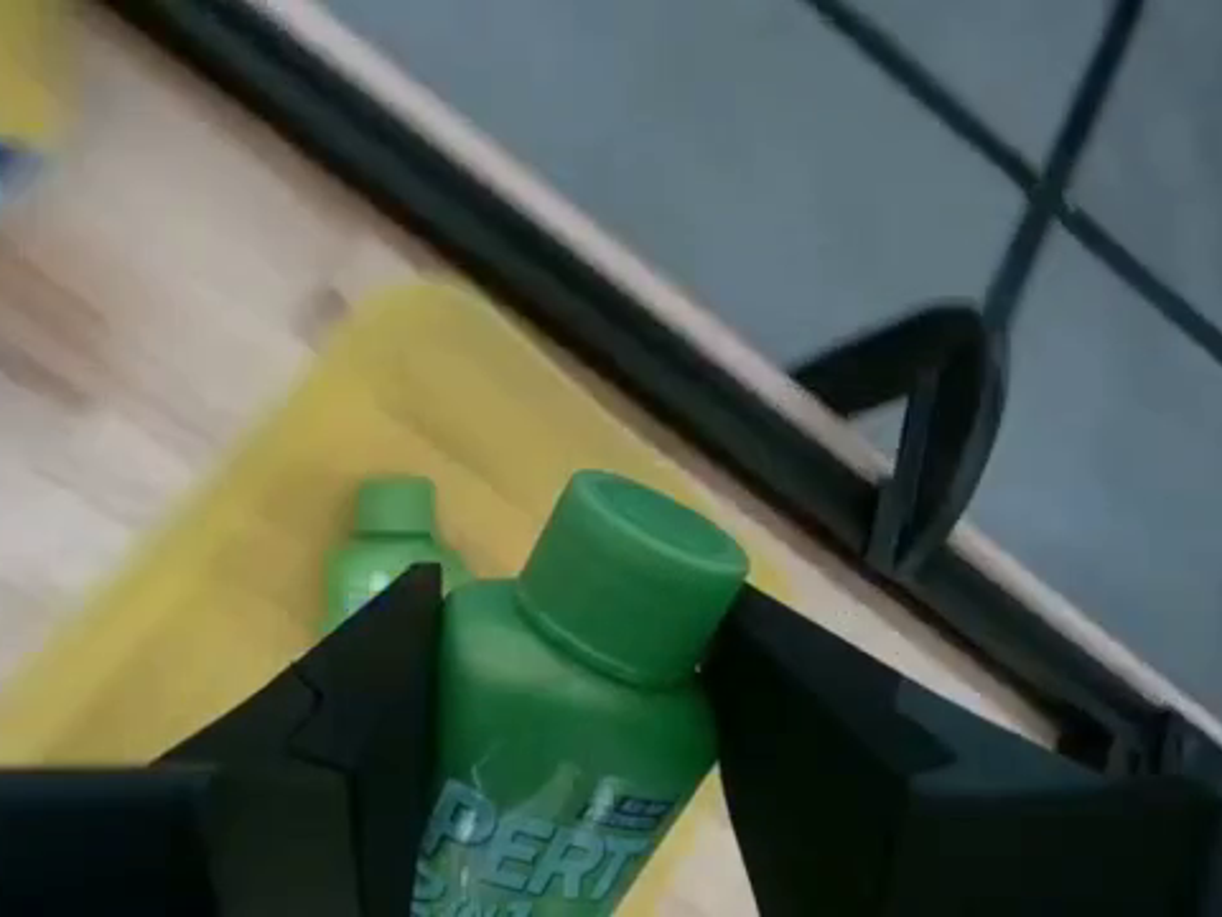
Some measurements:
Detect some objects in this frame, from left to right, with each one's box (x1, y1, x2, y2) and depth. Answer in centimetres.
small green bottle: [323, 474, 468, 632], 21.2 cm
small green bottle: [412, 471, 748, 917], 8.1 cm

